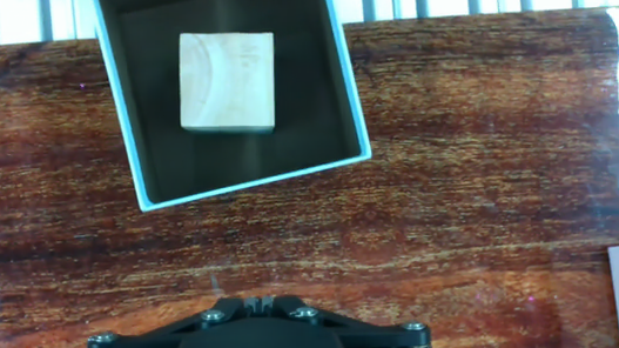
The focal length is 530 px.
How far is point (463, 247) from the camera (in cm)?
40.3
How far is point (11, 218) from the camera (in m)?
0.395
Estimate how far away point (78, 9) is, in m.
0.397
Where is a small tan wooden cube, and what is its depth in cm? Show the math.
Location: (224, 80)
Opposite edges: (227, 33), (227, 129)
Size in pixels = 129 − 33 = 96 px
Physical size ≈ 6.1 cm
Depth = focal length × physical size / size in pixels = 530 × 6.1 / 96 = 33.7 cm
